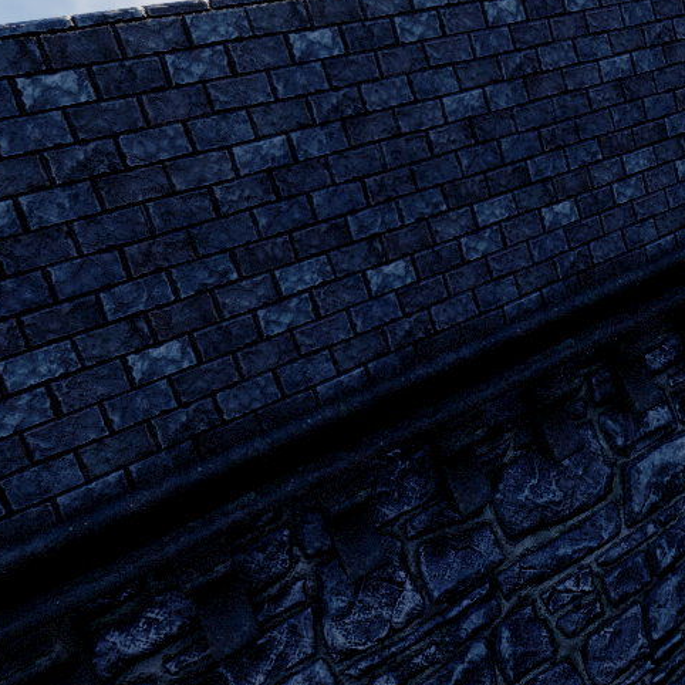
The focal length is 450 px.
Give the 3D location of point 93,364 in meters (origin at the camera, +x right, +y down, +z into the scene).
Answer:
(-1.32, 0.11, 2.35)

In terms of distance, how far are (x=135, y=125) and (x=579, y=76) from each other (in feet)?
10.7

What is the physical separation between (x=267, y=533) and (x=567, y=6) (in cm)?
449

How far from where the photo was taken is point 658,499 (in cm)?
468

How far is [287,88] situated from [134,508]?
2547mm

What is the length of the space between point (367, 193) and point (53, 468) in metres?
2.38

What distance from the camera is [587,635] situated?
14.4ft

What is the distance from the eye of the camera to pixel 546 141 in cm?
341

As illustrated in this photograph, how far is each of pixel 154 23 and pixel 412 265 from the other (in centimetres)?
204

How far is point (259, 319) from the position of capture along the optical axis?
105 inches

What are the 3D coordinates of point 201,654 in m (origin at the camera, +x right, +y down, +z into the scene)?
(-0.96, 2.11, 3.09)

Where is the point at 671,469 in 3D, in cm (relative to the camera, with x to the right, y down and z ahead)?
(327, 126, 474)

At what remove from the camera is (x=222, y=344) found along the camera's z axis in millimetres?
2591

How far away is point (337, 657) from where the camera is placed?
3.46 metres

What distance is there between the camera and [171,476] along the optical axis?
248 cm

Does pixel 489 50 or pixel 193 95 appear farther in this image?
pixel 489 50

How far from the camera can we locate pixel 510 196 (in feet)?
10.9

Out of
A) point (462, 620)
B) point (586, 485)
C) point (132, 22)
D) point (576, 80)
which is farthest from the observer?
point (586, 485)

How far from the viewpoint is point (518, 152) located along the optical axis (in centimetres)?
332

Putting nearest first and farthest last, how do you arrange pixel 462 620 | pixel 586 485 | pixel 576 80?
pixel 576 80, pixel 462 620, pixel 586 485

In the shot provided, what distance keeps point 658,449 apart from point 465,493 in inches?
94.0

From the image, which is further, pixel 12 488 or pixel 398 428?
pixel 398 428
